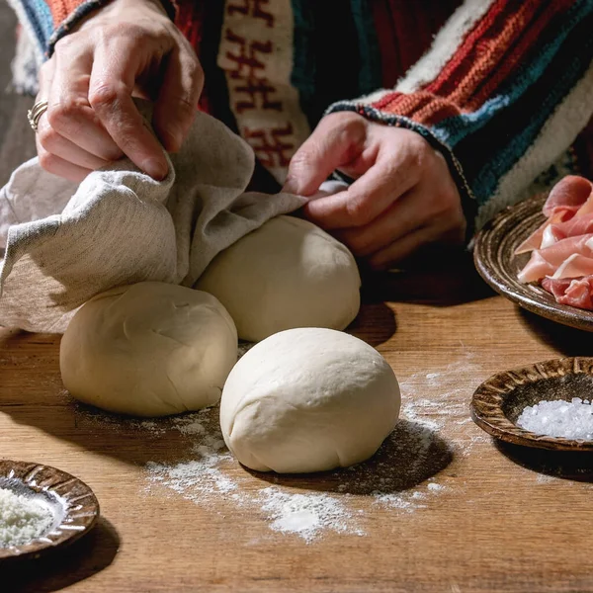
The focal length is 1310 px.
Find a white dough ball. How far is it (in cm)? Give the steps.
Position in the image: (307, 402)
Endpoints: (220, 418), (398, 386)
Apparent span = sqrt((398 - 220)^2 + (418 - 386)^2) = 181 px
Real span: about 11.0 cm
Depth = focal length * real span / apparent span = 1310 * 11.0 / 181 = 79.6 cm
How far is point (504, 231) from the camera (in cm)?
108.4
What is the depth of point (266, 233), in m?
1.012
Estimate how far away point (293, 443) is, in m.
0.788
